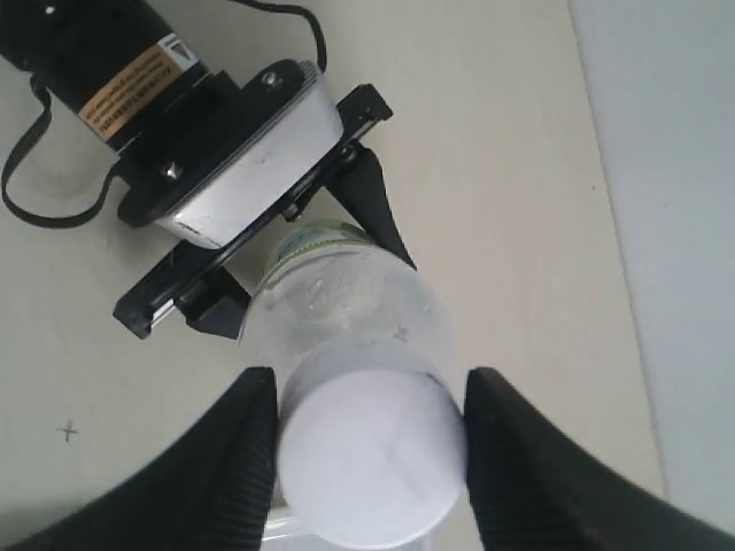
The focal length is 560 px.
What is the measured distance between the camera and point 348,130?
27.5cm

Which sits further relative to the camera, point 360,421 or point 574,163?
point 574,163

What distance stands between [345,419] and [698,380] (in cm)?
36.0

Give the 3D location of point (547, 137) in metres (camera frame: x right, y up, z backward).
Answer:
(0.132, 0.085, -0.415)

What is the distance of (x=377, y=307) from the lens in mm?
158

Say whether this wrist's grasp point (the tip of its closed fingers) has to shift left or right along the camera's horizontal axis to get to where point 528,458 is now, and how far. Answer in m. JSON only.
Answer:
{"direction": "right", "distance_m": 0.022}

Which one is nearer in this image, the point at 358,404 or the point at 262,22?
the point at 358,404

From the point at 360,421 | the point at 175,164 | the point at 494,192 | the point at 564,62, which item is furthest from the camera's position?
the point at 564,62

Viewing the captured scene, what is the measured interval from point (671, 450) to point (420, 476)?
1.320 ft

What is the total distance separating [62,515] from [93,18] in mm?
228

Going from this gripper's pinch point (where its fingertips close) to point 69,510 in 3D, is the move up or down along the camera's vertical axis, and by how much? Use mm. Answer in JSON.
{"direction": "down", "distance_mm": 91}

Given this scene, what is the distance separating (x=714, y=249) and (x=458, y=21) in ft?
0.735

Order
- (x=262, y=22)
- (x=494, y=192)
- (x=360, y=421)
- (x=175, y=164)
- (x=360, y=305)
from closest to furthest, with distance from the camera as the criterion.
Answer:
1. (x=360, y=421)
2. (x=360, y=305)
3. (x=175, y=164)
4. (x=262, y=22)
5. (x=494, y=192)

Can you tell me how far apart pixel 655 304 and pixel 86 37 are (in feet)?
1.240

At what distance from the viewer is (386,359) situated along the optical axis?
0.366ft

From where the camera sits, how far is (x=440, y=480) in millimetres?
76

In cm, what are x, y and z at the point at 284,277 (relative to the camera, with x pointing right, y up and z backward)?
(-2.5, -0.7, -17.6)

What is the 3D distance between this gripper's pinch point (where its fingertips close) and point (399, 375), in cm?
1.7

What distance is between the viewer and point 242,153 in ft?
0.613

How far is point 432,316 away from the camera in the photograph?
16.9 cm

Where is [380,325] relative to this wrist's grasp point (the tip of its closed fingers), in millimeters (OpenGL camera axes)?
(2, 14, -33)

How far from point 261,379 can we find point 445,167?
0.294 metres

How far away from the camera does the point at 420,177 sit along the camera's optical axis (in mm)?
373

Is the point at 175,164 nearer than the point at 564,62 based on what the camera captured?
Yes

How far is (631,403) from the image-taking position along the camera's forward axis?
41.0cm

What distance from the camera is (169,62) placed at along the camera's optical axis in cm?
23.5

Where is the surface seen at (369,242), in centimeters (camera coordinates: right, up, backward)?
(0.2, 0.5, -28.0)
